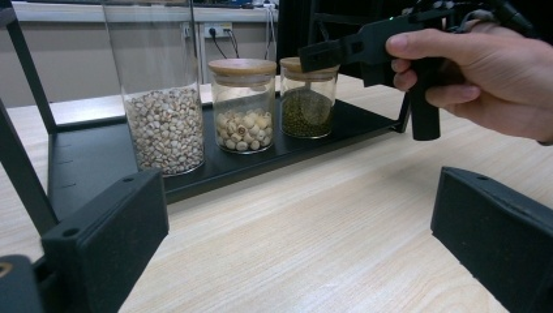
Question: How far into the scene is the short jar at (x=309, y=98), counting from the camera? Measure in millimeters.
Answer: 328mm.

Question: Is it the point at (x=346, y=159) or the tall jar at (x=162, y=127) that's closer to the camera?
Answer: The tall jar at (x=162, y=127).

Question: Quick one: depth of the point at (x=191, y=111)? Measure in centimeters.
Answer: 24.6cm.

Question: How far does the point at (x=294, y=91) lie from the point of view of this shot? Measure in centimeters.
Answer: 33.0cm.

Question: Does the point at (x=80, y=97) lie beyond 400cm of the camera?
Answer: No.

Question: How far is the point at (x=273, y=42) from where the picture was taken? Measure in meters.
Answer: 2.272m.

